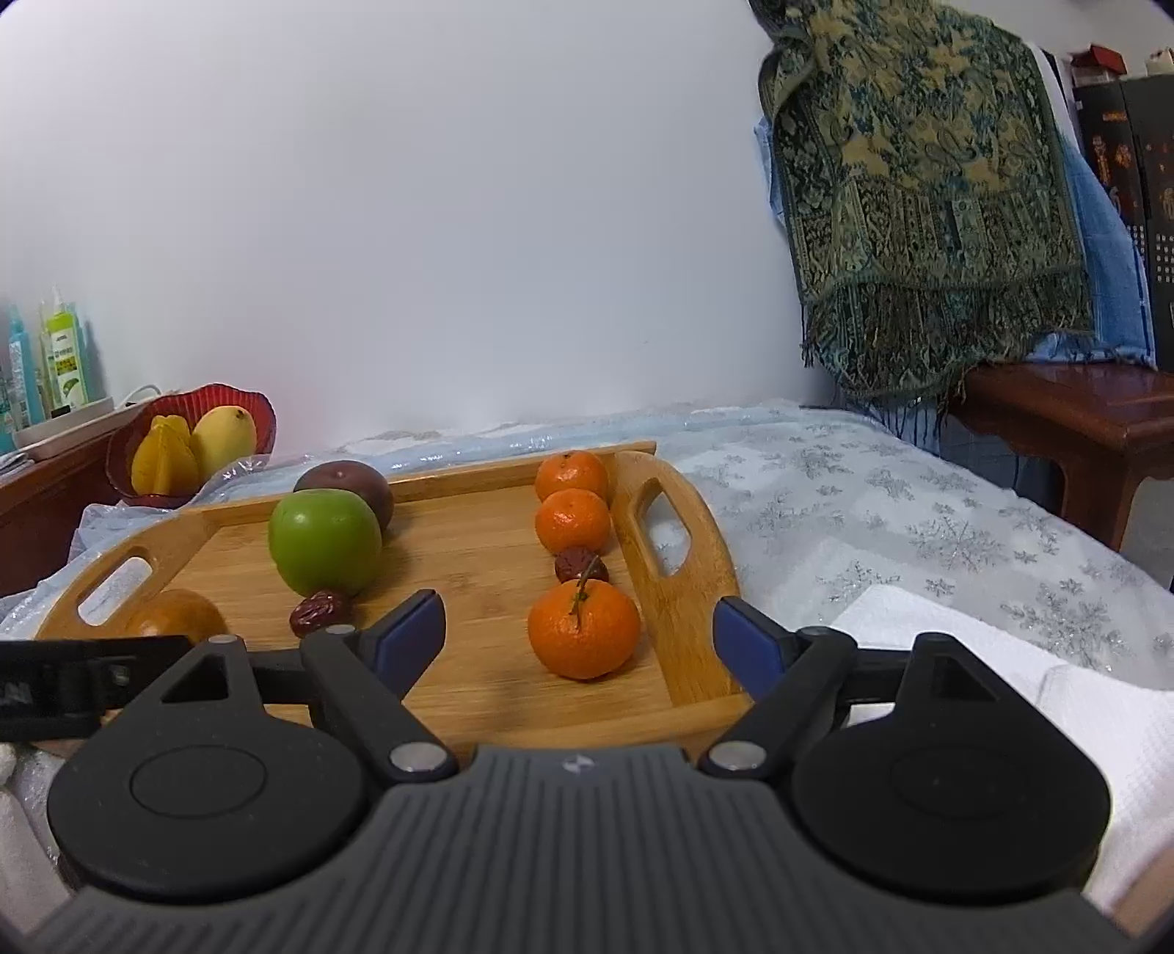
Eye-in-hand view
The real-world width of the stemmed mandarin is close to 4 cm.
